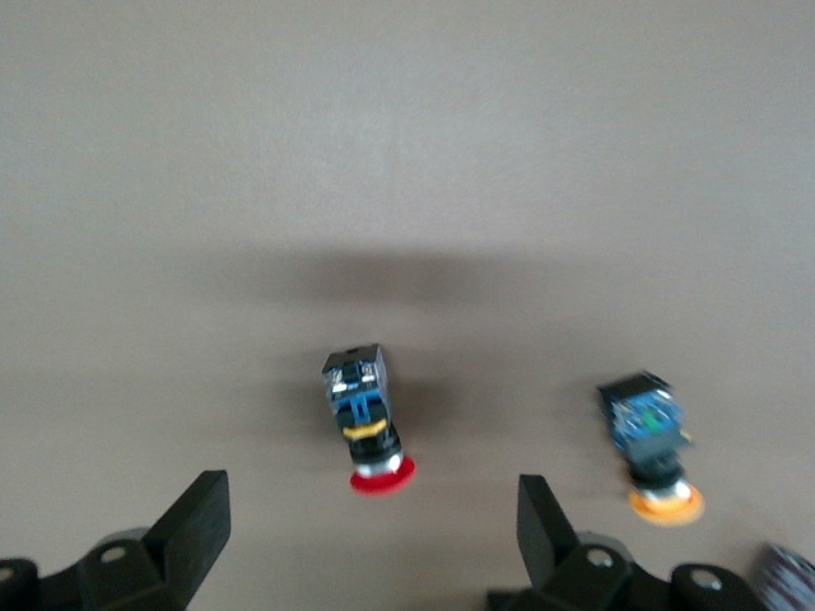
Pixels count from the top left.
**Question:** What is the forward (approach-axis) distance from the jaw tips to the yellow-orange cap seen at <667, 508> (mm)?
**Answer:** 107 millimeters

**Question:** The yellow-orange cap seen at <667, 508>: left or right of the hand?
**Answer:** Right

